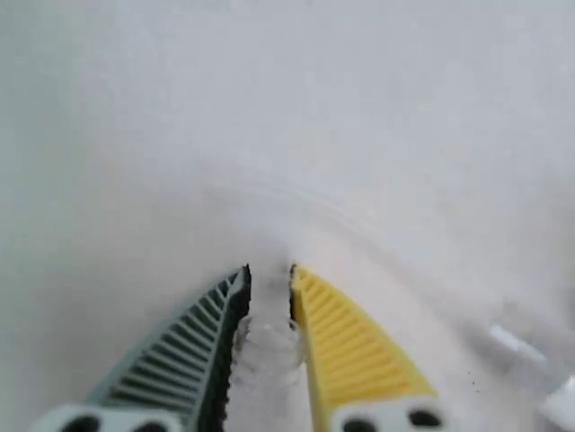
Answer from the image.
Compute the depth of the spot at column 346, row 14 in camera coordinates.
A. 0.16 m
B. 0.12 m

B

